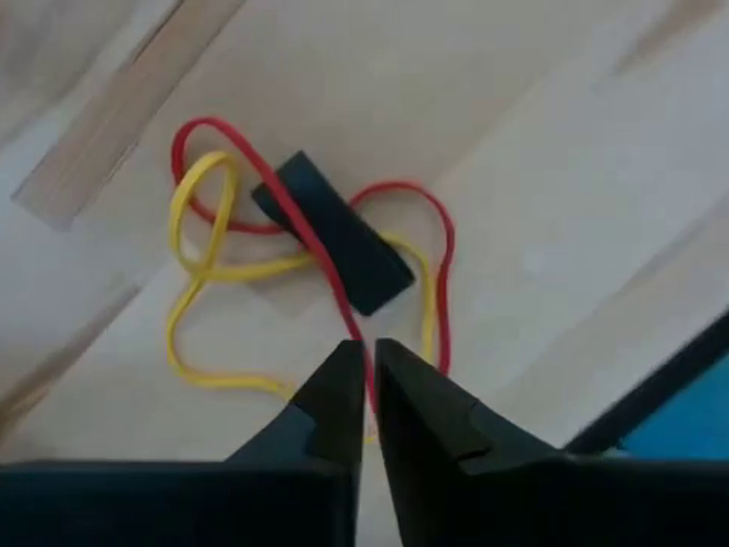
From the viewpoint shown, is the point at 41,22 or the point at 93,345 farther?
the point at 93,345

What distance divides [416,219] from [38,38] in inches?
4.63

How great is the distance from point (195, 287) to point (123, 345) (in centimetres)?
3.2

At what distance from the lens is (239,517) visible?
0.035 meters

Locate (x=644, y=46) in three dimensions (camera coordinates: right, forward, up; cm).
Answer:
(8.9, 16.3, 7.2)

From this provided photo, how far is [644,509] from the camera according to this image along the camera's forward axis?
0.123 feet

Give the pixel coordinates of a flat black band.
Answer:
[333, 233]

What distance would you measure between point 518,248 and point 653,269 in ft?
0.207

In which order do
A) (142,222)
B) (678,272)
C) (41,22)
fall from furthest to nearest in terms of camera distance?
(678,272), (142,222), (41,22)

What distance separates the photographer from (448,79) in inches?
5.90

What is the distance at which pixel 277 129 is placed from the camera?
142 millimetres

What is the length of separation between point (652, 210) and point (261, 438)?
0.593ft

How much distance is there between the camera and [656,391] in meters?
0.233

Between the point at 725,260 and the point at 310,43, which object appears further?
the point at 725,260

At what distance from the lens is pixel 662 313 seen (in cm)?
21.4

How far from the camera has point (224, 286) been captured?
0.513 ft

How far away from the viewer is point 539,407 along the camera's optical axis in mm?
218

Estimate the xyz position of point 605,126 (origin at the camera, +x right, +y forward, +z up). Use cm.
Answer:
(8.0, 17.1, 4.9)
